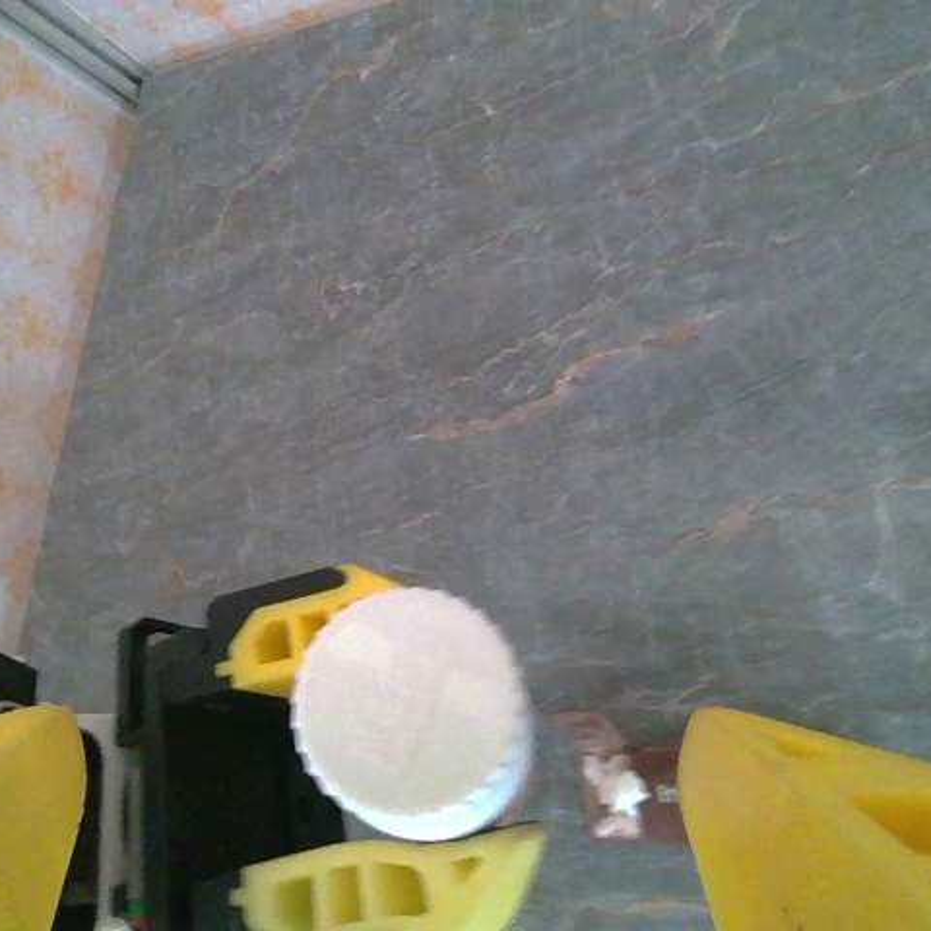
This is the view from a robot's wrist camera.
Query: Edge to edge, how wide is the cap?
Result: A grasp on the cap requires a jaw opening of about 4.2 centimeters.
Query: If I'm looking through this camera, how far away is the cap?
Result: The camera sees the cap at a depth of 13.1 centimeters.
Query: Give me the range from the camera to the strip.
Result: The strip lies at roughly 34.8 centimeters from the camera.
